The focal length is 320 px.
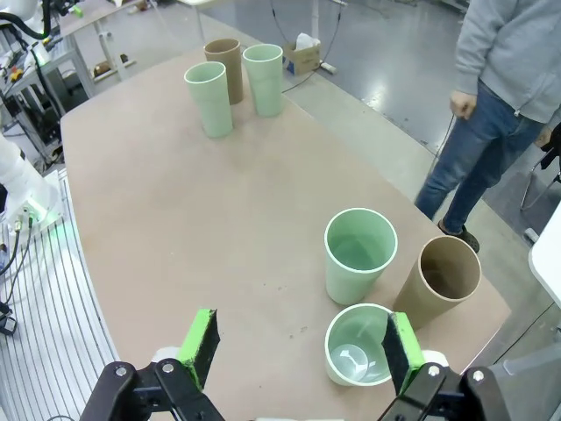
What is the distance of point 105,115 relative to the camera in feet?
2.685

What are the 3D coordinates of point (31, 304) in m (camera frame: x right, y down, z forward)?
(-0.679, 0.227, 0.641)

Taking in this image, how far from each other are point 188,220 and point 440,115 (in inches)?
88.55

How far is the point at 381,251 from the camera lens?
0.403m

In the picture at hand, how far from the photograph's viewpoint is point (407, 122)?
2.081m

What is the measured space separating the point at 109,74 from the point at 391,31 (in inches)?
125.70

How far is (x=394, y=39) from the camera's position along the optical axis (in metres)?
2.851

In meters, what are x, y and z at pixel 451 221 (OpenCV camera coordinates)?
(0.851, 0.000, 1.404)

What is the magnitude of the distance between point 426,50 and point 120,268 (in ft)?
11.286

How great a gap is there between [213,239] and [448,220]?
131.1cm

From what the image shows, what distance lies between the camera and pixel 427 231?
1.791 ft

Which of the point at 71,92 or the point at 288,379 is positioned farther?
the point at 71,92

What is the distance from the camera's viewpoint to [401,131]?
6.651 ft

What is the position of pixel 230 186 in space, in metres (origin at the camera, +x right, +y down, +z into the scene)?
(-0.101, -0.071, 0.631)

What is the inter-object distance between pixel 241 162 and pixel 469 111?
0.718 metres

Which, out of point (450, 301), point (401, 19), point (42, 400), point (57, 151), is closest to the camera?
point (450, 301)

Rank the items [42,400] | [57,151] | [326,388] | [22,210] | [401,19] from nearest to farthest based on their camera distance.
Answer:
[326,388], [42,400], [22,210], [57,151], [401,19]

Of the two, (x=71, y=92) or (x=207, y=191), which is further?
(x=71, y=92)

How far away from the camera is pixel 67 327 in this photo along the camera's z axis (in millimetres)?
613

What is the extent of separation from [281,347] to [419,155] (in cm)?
181.4

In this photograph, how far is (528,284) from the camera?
1339 millimetres

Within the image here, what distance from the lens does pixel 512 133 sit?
78.5 centimetres
